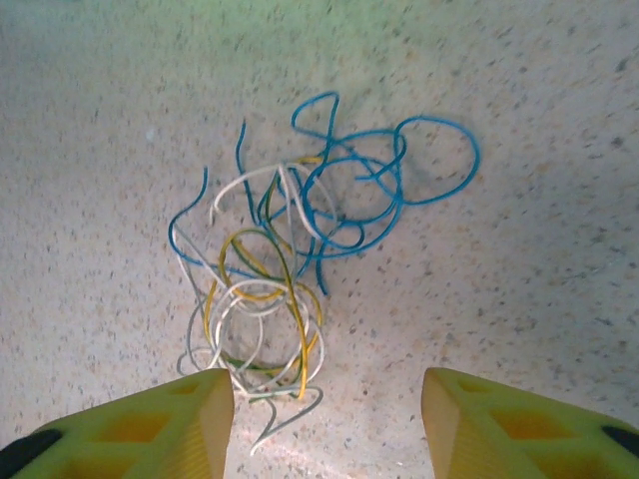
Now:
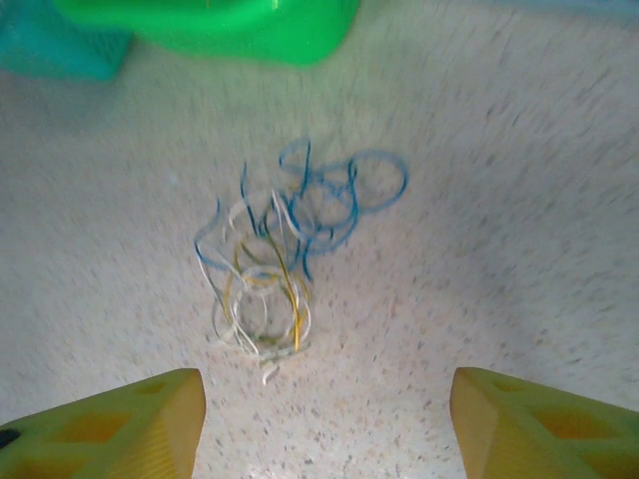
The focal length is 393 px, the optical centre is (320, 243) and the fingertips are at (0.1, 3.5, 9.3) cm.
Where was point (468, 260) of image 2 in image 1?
[568, 294]
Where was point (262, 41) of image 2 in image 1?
out of view
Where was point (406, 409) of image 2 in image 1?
out of view
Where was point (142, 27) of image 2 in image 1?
out of view
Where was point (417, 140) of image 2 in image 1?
[499, 103]
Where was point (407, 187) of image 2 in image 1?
[478, 173]
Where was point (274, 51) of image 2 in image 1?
out of view
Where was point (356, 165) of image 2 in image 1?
[405, 136]
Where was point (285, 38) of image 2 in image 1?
out of view
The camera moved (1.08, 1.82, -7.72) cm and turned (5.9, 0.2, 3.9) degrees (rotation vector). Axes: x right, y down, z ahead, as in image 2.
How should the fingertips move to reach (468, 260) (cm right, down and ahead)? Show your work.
Same point in image 1: (568, 294)
Lens distortion: small
Without the rotation = (568, 294) rotated by (-5.9, -0.2, -3.9) degrees = (575, 318)
Disparity in x = 575 − 468 = 107 px
Pixels from centre = 575 − 320 = 255 px
Depth = (focal length × move right − pixels from centre × move ahead) ÷ disparity = (393 × 1.08 − 255 × (-7.72)) ÷ 107 = (424.44 − (-1968.6)) ÷ 107 = 2393.04 ÷ 107 = 22.4 cm
Right of the camera = (x − centre x) × depth ÷ focal length = (468 − 320) × 22.4 ÷ 393 = 8.4 cm
Down from the camera = (y − centre y) × depth ÷ focal length = (260 − 243) × 22.4 ÷ 393 = 1.0 cm
Offset = (right, down, depth) − fingertips = (8.4, 1.0, 22.4) − (0.1, 3.5, 9.3) = (8.3, -2.5, 13.1) cm
Is that point where the fingertips would close? no
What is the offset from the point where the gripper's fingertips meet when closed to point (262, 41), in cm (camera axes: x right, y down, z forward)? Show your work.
Same point in image 1: out of view, so can't triangulate
Depth by eye ≈ 25.9 cm
Right of the camera ≈ -3.9 cm
Down from the camera ≈ -13.5 cm
Offset = (right, down, depth) − fingertips = (-3.9, -13.5, 25.9) − (0.1, 3.5, 9.3) = (-4.0, -17.0, 16.6) cm
Is that point where the fingertips would close? no
